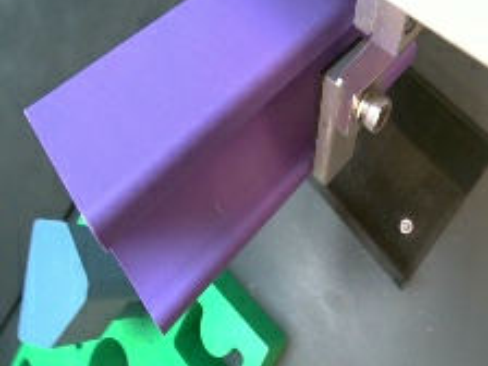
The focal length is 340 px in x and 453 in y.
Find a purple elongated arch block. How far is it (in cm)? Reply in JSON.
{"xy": [179, 144], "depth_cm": 8.9}
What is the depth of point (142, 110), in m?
0.093
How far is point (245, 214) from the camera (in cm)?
13.2
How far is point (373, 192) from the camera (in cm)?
29.9
